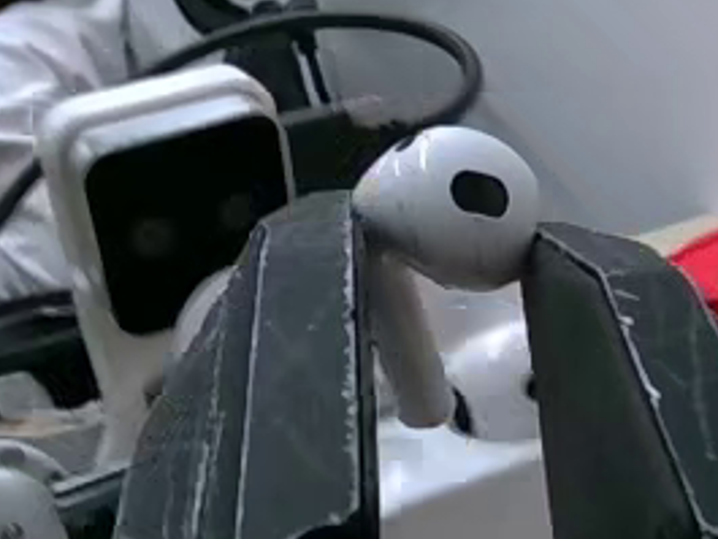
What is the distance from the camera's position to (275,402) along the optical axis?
6.6cm

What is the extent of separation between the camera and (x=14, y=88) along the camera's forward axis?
1.10 m

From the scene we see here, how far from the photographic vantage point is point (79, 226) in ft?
0.68

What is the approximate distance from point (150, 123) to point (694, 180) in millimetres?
817

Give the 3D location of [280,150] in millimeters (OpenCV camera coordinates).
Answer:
(-16, -25, 219)

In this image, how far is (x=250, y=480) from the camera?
6.2 centimetres

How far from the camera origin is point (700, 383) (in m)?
0.07

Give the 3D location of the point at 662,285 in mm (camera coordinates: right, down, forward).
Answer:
(22, 1, 78)

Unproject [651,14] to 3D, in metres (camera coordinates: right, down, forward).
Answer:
(0.264, -0.230, 0.944)

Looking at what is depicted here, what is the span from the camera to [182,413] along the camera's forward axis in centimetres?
6.9

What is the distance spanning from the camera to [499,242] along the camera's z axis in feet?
0.31

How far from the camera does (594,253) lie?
0.284ft

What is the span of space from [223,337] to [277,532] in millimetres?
18

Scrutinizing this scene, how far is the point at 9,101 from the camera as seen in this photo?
1067mm
